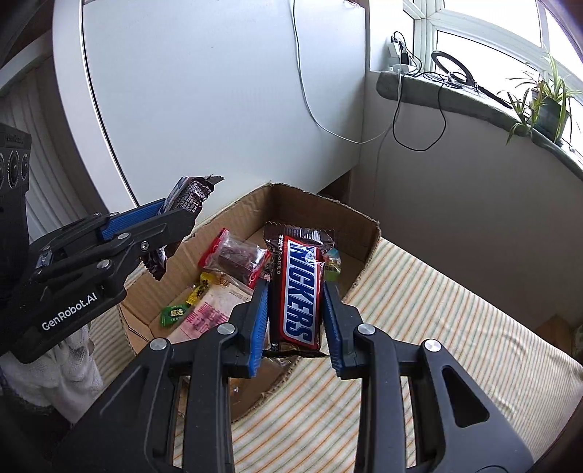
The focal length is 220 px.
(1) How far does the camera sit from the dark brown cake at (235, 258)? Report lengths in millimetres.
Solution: From the viewpoint of this photo, the dark brown cake at (235, 258) is 242 mm away.
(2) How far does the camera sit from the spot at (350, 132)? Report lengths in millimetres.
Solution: From the viewpoint of this photo, the spot at (350, 132) is 586 mm away.
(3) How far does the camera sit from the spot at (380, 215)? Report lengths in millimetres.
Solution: From the viewpoint of this photo, the spot at (380, 215) is 736 mm away.
